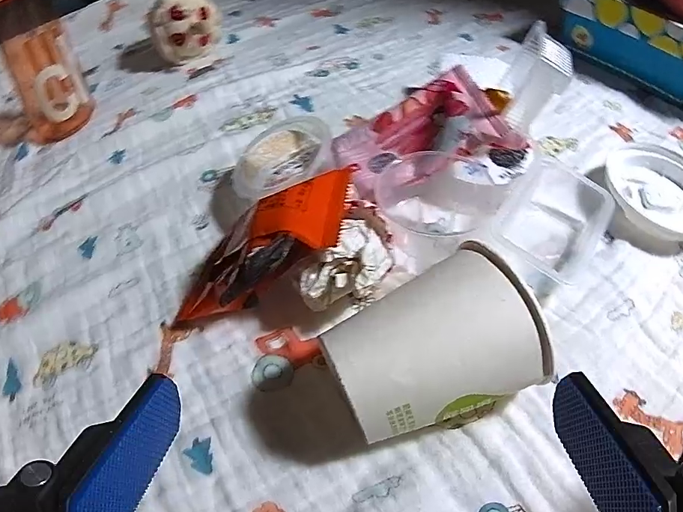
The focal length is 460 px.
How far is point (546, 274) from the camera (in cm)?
25.5
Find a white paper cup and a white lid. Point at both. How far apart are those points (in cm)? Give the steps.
White paper cup: at (430, 337), depth: about 17.6 cm
White lid: at (659, 199), depth: about 28.6 cm
Gap across the image: about 20.3 cm
Depth gap = 28.6 - 17.6 = 11.0 cm
Straight-line distance = sqrt(gap across the image^2 + depth gap^2) = sqrt(20.3^2 + 11.0^2) = 23.1 cm
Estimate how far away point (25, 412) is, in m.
0.208
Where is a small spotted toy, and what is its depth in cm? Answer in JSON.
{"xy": [183, 27], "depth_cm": 41.8}
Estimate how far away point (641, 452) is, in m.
0.070
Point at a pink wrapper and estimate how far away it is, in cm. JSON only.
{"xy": [430, 113], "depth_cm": 29.5}
